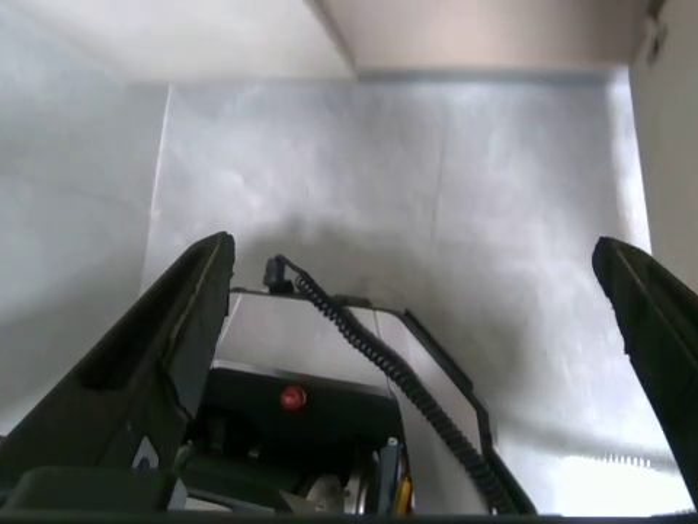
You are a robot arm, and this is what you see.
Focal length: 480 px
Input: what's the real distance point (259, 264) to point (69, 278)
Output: 31.8cm
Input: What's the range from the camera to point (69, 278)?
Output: 84.4cm
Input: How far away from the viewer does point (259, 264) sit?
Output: 90.6cm
